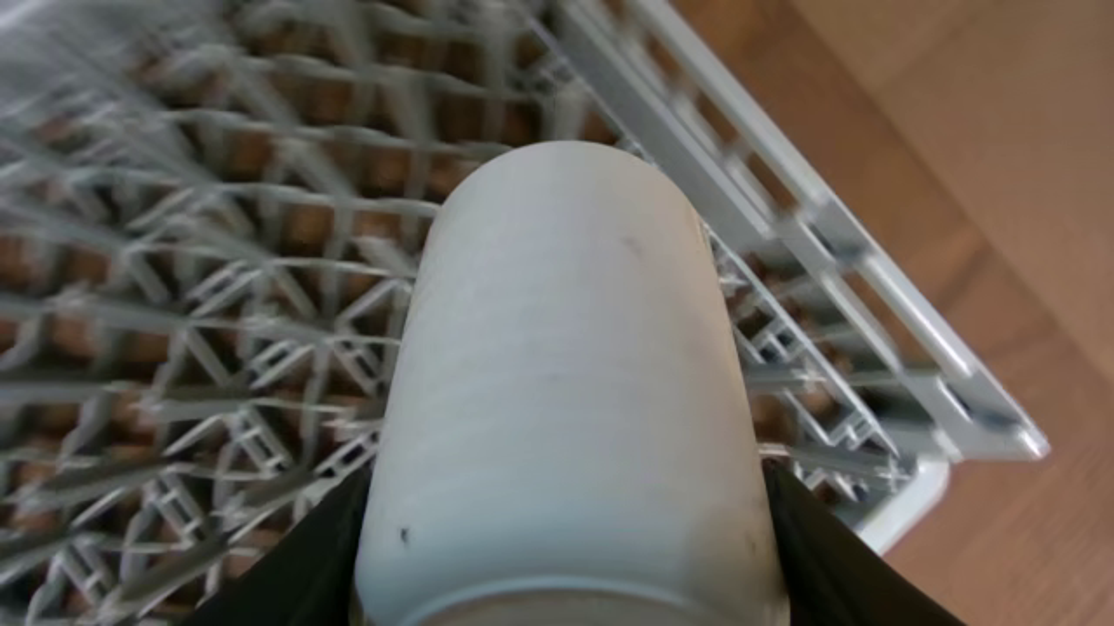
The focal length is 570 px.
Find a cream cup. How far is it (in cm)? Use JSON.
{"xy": [566, 348], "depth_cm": 8.3}
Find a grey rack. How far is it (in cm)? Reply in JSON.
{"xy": [174, 348], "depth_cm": 29.9}
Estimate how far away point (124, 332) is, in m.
0.299
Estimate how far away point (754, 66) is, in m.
0.348
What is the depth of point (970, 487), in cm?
32.8
